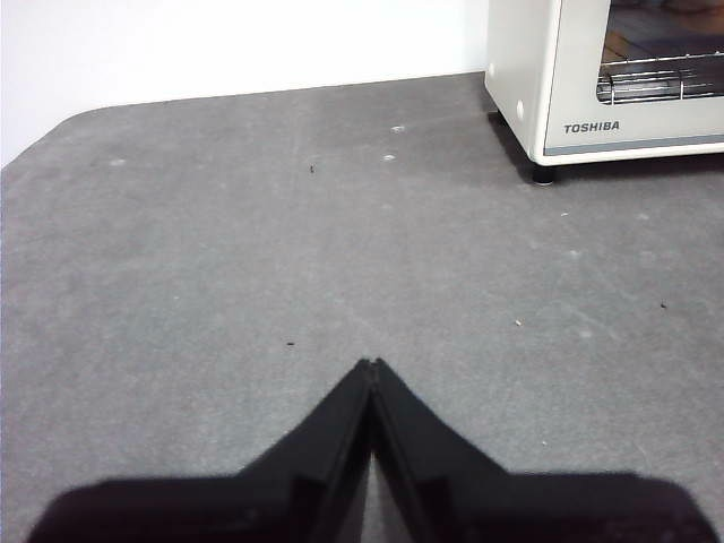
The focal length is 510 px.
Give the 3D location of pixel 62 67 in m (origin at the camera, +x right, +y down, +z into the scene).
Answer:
(-0.403, -0.269, 0.674)

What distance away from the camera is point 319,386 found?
0.890 feet

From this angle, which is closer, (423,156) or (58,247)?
(58,247)

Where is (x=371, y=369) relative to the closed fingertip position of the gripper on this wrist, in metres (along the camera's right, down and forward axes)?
(-0.001, -0.005, 0.007)

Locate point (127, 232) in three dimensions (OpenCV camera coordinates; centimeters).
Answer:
(-19.8, -3.3, 42.1)

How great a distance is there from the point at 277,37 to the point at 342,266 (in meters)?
0.456

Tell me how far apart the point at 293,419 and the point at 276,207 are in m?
0.226

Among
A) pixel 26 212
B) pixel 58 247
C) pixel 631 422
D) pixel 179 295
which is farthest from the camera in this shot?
pixel 26 212

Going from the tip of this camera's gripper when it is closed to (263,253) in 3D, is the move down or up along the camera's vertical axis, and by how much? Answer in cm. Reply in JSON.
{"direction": "up", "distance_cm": 4.3}

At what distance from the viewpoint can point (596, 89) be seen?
1.219 ft

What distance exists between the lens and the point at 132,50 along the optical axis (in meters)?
0.674

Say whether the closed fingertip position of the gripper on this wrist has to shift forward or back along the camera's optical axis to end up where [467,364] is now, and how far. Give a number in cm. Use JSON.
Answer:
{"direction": "forward", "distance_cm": 15.2}

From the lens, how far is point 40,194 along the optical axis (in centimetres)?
49.5

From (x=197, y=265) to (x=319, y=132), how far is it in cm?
25.6

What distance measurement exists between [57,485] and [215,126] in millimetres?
467

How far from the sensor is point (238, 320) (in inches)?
12.59

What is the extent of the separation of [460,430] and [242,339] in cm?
13.8

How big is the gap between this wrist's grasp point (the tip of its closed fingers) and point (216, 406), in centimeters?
16.9

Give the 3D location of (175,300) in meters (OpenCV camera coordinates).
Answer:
(-0.129, 0.019, 0.341)

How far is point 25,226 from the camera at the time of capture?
442 millimetres

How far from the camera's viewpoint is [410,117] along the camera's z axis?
23.08 inches

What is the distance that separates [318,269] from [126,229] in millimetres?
181

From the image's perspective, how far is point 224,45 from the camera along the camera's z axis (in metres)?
0.681

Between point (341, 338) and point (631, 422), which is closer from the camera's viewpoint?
point (631, 422)

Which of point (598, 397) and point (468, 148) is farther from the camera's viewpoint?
point (468, 148)

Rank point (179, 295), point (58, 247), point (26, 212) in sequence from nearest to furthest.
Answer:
point (179, 295) < point (58, 247) < point (26, 212)

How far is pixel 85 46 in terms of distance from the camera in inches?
26.17
